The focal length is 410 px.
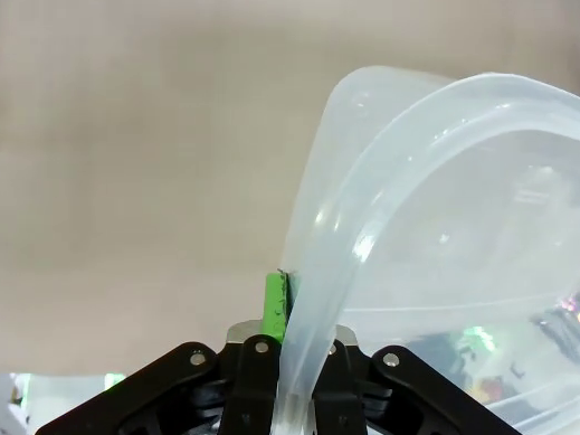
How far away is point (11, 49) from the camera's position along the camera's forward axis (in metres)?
0.244

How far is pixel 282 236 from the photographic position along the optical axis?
387 millimetres

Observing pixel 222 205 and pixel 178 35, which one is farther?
pixel 222 205

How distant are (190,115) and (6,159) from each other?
0.546 ft

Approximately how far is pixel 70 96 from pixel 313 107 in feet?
0.661

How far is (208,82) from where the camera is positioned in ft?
0.995

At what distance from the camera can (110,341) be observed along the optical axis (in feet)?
1.298

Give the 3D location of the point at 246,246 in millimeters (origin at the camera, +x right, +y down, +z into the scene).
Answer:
(-41, 28, 383)

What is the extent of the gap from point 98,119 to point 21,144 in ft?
0.240

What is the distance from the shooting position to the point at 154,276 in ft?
1.220

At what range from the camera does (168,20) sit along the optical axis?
10.75 inches

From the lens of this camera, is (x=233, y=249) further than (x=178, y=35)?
Yes

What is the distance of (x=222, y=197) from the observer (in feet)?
1.156

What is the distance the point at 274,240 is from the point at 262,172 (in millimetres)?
72

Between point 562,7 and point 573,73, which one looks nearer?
point 562,7

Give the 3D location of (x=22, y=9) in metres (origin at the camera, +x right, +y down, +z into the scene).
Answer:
(-0.204, -0.159, 0.233)

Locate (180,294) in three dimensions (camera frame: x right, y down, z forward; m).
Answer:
(-0.108, 0.077, 0.389)

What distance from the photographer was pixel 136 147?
0.311m

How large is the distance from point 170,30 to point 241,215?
0.566 ft

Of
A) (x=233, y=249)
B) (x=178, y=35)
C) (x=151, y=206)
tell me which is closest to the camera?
(x=178, y=35)

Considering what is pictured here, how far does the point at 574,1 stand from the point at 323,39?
34.1 centimetres

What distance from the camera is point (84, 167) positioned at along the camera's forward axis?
1.003 ft

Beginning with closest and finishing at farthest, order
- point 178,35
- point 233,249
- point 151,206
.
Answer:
1. point 178,35
2. point 151,206
3. point 233,249
